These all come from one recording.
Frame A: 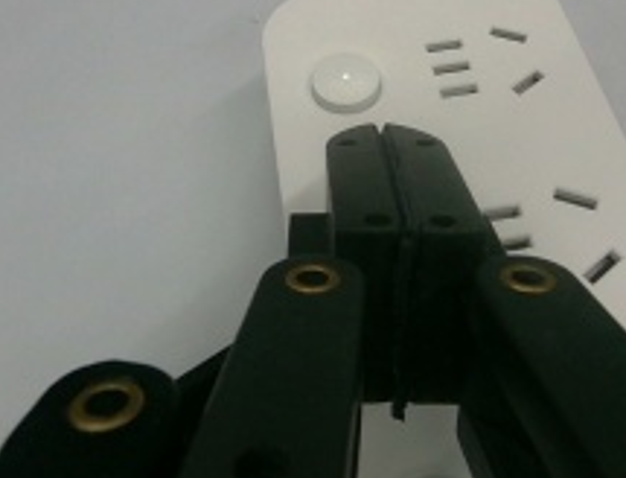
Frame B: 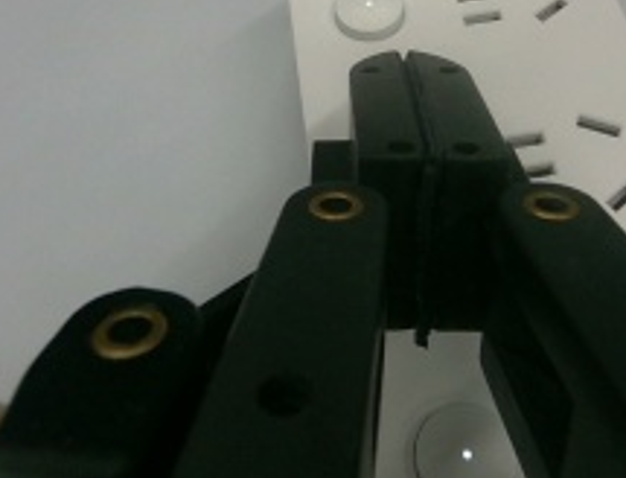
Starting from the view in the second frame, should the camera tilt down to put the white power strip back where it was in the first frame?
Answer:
No.
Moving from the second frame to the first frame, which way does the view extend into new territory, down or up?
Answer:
Up.
